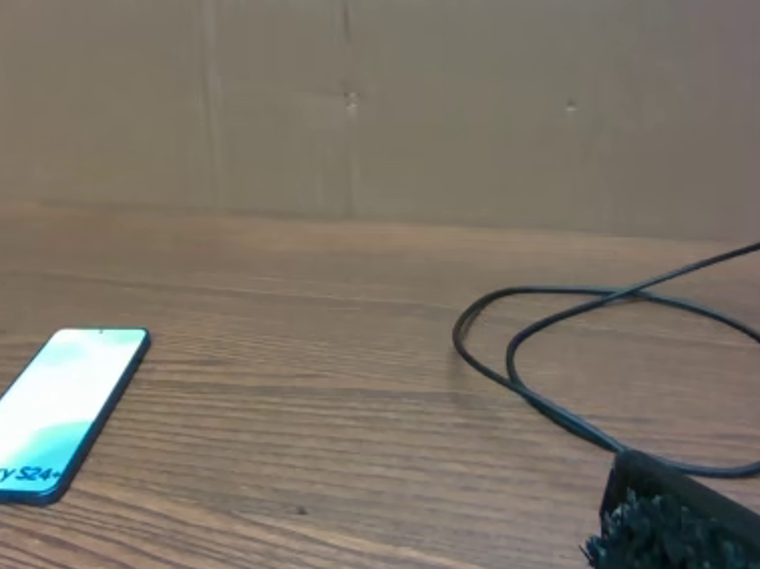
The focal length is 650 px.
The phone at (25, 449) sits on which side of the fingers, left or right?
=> Left
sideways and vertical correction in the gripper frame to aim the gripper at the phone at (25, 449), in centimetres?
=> Left by 15.3 centimeters / down by 19.0 centimeters
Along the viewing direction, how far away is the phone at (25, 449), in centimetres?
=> 37.1 centimeters
